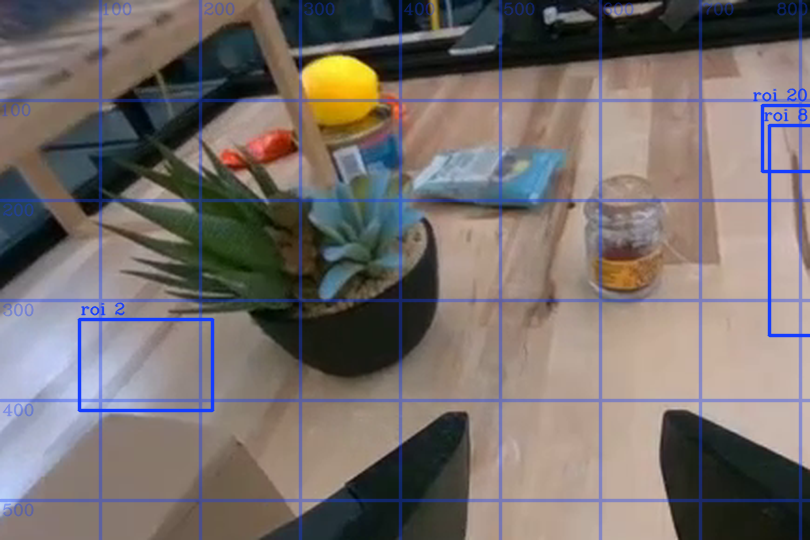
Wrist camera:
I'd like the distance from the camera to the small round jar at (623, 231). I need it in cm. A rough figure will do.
31 cm
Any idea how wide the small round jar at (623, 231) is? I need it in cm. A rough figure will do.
4 cm
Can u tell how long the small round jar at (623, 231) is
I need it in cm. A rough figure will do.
7 cm
